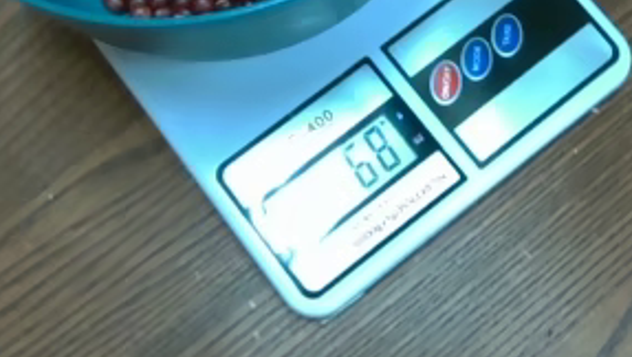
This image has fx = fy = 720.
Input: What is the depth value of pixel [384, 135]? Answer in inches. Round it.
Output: 10 inches
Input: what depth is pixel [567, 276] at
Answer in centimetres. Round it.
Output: 25 centimetres
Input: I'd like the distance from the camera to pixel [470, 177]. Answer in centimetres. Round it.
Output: 24 centimetres
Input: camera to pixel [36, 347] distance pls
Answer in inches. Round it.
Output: 10 inches
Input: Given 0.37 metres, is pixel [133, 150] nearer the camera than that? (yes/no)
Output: yes
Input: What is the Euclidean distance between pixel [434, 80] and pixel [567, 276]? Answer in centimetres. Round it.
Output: 8 centimetres
